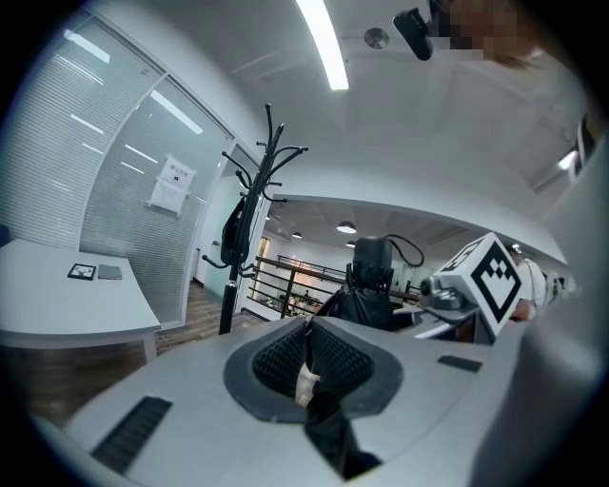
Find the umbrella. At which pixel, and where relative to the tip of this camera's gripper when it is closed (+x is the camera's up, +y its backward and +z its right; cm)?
(370,284), offset (1.4, -1.9, 5.5)

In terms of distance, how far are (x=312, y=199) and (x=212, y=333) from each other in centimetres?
238.4

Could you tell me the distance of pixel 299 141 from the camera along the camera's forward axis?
2.435 metres

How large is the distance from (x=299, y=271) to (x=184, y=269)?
1.581 metres

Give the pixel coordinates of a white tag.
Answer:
[305,388]

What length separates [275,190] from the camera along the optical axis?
2.463 m

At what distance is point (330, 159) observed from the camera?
2172 millimetres

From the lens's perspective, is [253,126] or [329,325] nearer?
[329,325]

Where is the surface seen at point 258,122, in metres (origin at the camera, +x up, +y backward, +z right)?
(1.842, -1.698, -0.711)

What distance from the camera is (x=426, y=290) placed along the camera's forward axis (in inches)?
5.23

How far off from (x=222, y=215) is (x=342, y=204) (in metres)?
2.251

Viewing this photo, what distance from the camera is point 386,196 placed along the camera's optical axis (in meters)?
1.810

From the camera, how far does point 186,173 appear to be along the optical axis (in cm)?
109.1

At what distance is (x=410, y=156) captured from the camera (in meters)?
1.716

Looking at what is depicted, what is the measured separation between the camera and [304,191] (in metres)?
2.263

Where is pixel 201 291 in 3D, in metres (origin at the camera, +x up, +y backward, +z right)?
(-0.922, -2.358, -2.042)

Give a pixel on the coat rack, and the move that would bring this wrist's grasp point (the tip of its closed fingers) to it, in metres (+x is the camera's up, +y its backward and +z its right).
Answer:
(244, 226), offset (0.124, -0.427, -0.252)

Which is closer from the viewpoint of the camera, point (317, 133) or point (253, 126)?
point (253, 126)

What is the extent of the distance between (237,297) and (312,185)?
2.198 m

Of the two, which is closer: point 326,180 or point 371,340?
point 371,340
